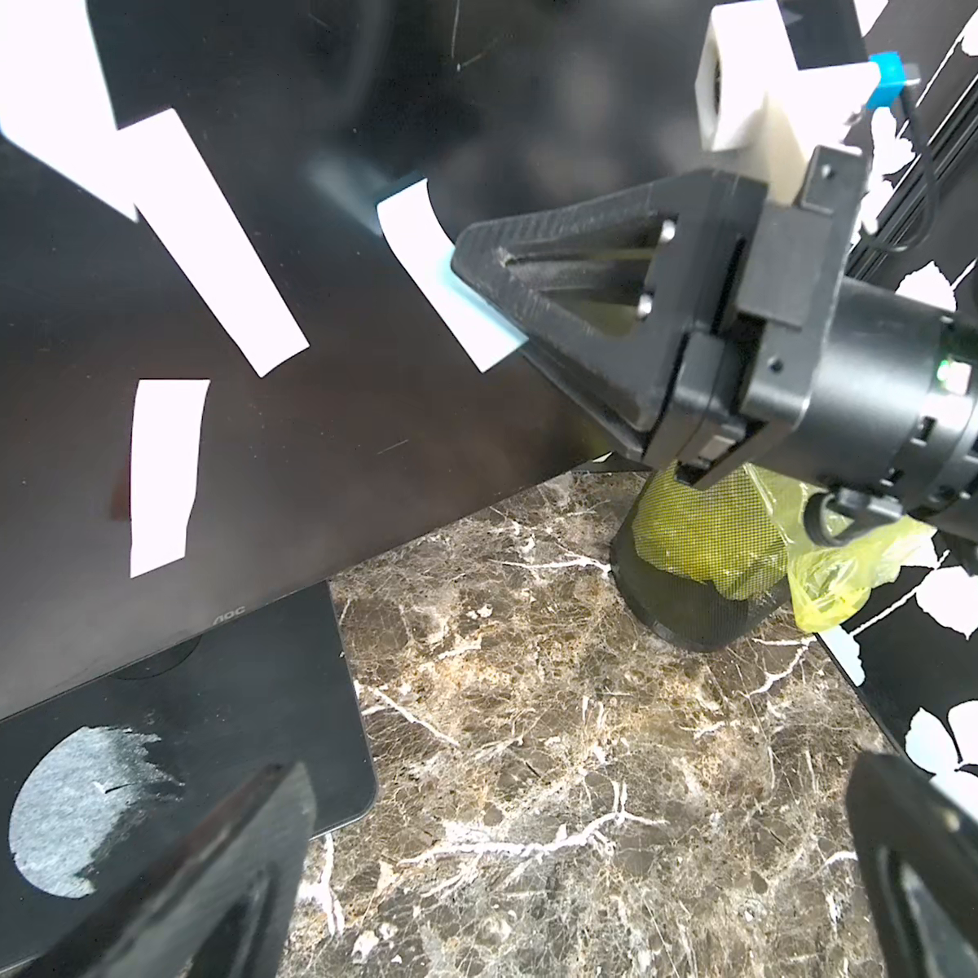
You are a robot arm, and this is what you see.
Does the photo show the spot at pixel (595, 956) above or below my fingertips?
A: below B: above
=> A
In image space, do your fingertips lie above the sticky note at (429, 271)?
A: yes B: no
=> B
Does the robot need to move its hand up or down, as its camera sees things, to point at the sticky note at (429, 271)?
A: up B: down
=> A
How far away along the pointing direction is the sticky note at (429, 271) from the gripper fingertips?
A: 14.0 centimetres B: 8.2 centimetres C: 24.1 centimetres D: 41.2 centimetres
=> A
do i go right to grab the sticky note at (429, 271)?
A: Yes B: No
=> B
